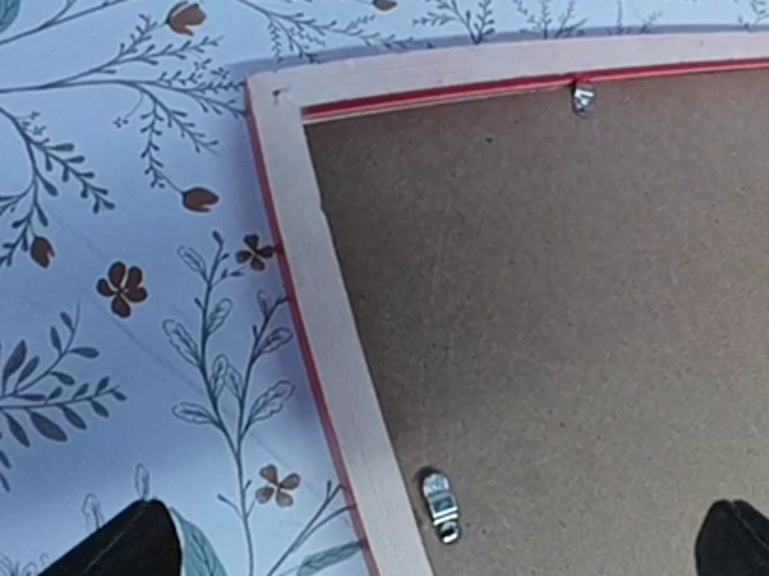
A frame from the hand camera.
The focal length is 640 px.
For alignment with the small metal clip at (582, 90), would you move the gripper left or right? Going by the photo, right.
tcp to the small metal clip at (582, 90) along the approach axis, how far The small metal clip at (582, 90) is 7.2 in ahead.
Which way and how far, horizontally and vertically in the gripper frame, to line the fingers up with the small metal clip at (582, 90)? The sideways and vertical offset from the gripper's axis to the small metal clip at (582, 90) is 2.2 in right and 1.1 in up.
